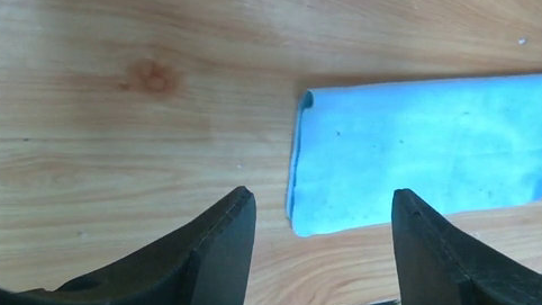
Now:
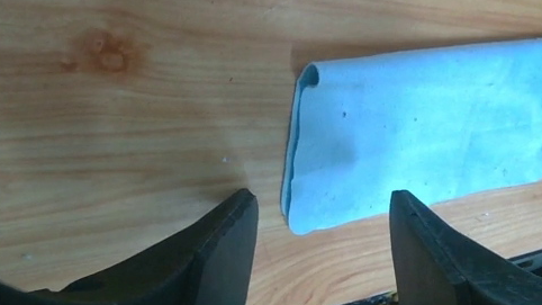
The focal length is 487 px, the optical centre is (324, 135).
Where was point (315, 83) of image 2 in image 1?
[311, 106]
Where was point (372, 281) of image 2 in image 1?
[371, 289]
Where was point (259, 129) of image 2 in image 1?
[267, 143]
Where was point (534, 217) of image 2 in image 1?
[527, 242]
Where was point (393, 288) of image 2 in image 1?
[393, 297]
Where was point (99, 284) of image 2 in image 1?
on the gripper
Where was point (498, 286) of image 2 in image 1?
on the gripper
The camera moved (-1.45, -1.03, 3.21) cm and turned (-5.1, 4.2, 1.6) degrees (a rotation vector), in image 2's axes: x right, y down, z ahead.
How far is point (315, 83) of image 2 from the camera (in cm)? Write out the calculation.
Same point in image 1: (311, 106)
Lens distortion: small
Corrected for the turn = (311, 106) rotated by (5.1, -4.2, -1.6) degrees = (273, 63)
Parallax in x = 273 - 315 = -42 px
Pixels from centre = 273 - 324 = -51 px
Depth = (focal length · move right - pixels from centre · move ahead) / parallax = (487 · (-1.45) - (-51) · 3.21) / (-42) = (-706.15 - (-163.71)) / (-42) = -542.44 / (-42) = 12.9 cm
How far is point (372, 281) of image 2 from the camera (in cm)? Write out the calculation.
Same point in image 1: (371, 289)
Lens distortion: small
Corrected for the turn = (371, 289) rotated by (5.1, -4.2, -1.6) degrees = (338, 241)
Parallax in y = 241 - 281 = -40 px
Pixels from centre = 241 - 135 = 106 px
Depth = (focal length · move down - pixels from centre · move ahead) / parallax = (487 · (-1.03) - 106 · 3.21) / (-40) = (-501.61 - 340.26) / (-40) = -841.87 / (-40) = 21.0 cm
